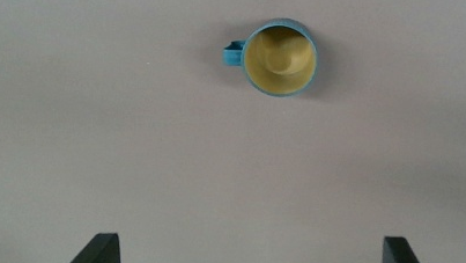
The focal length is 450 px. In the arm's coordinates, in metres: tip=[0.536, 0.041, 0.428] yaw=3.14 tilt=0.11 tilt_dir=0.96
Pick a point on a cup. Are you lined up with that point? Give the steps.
Cup: pixel (279, 59)
Where the gripper would land: (294, 61)
Error right in the image ≈ -0.021 m
Error up in the image ≈ 0.002 m
Image right, in the arm's axes = (cos(yaw), sin(yaw)) = (cos(3.14), sin(3.14)) = (-1.000, 0.002)
Image up, in the arm's axes = (-sin(yaw), cos(yaw)) = (-0.002, -1.000)
Move = error right × image right + error up × image up = -0.021 × (-1.000, 0.002) + 0.002 × (-0.002, -1.000) = (0.021, -0.002) m
New position = tip + move = (0.536, 0.041) + (0.021, -0.002) = (0.557, 0.039) m
Length of the move = √(0.021² + (-0.002)²) = 0.021 m
Lined up (within 0.02 m)? 0.021 ≥ 0.02, so no
